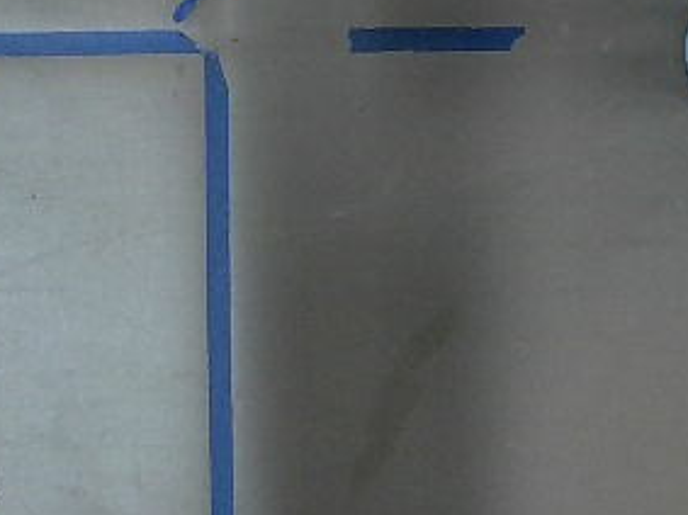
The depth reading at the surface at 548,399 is 51 centimetres.
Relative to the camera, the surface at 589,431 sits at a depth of 52 centimetres.
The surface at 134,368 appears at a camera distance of 49 centimetres.
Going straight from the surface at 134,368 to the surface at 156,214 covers 7 centimetres.
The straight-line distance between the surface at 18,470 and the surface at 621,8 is 33 centimetres.
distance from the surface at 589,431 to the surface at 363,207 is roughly 14 centimetres
